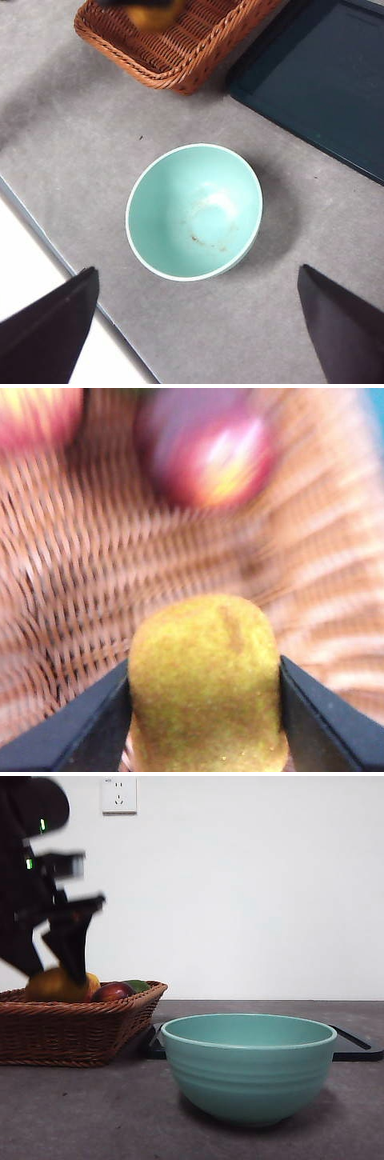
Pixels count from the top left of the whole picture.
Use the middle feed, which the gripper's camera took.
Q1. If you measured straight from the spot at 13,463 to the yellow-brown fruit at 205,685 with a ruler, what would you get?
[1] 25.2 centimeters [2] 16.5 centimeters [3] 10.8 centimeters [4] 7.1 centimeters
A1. [2] 16.5 centimeters

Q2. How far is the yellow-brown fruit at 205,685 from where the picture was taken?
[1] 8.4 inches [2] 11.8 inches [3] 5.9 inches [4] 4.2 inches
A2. [4] 4.2 inches

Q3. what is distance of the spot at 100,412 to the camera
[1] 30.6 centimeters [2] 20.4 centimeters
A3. [2] 20.4 centimeters

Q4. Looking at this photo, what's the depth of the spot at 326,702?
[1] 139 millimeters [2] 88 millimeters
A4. [2] 88 millimeters

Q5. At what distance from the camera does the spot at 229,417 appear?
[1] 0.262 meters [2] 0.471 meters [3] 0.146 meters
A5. [3] 0.146 meters

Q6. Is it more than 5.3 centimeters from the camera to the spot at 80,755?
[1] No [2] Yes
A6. [2] Yes

